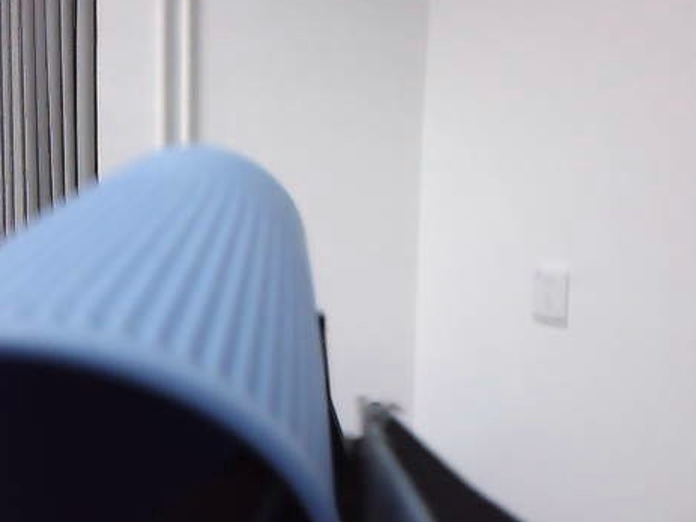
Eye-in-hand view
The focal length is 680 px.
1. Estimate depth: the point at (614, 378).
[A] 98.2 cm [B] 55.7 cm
A
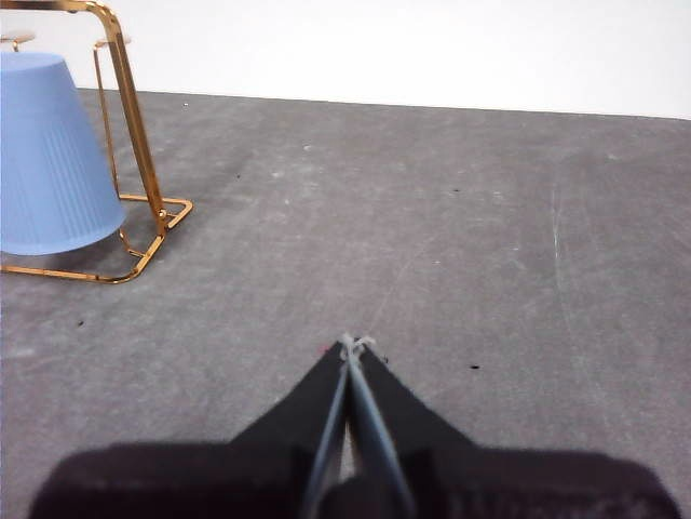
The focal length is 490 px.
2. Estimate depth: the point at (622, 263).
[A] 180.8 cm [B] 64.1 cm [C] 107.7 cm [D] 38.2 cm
D
